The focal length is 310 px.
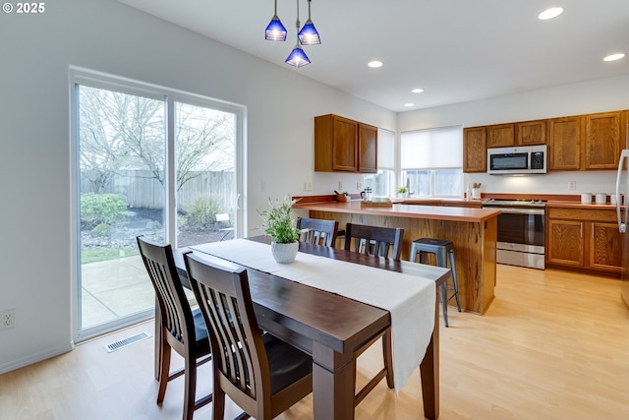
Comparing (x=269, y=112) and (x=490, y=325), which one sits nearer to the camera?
(x=490, y=325)

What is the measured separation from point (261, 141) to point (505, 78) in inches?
131

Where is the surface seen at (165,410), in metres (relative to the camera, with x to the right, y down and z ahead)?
(-0.80, 1.08, 1.70)

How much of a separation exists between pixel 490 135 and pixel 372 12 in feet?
11.0

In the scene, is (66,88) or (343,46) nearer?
(66,88)

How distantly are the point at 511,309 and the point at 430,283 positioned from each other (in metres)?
2.14

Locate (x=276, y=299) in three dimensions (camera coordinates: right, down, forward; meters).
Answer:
(-0.15, 0.36, 1.27)

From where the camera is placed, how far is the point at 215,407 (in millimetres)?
1342

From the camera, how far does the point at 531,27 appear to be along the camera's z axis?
9.18 feet

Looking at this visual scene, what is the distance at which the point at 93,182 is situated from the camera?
96.6 inches

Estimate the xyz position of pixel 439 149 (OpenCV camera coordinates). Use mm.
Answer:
(2280, -1109, 5730)

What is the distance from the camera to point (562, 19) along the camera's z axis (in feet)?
8.77

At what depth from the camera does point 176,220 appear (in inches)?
116

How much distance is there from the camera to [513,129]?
4.73 metres

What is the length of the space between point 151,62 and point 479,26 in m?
2.85

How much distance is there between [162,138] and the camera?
2.83m

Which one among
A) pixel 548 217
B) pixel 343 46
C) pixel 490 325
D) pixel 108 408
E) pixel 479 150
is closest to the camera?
pixel 108 408

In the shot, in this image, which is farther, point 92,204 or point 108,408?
point 92,204

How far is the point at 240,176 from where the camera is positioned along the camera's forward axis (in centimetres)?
344

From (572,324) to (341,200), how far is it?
287 cm

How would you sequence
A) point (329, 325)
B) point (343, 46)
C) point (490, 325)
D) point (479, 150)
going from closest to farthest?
point (329, 325) → point (490, 325) → point (343, 46) → point (479, 150)

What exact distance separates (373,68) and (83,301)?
3782mm

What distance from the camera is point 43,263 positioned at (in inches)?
85.2
